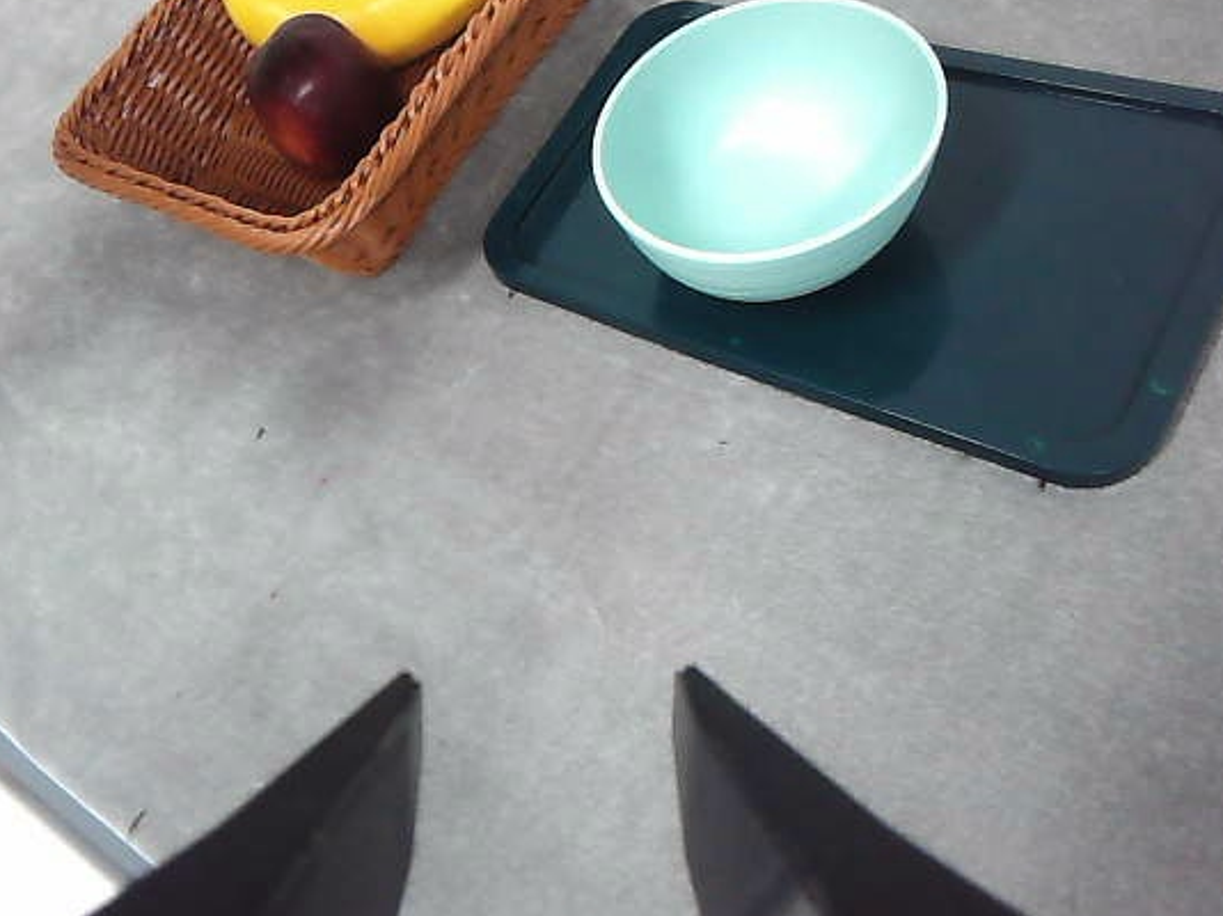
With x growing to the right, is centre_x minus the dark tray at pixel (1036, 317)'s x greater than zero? No.
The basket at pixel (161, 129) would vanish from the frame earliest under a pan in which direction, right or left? Right.
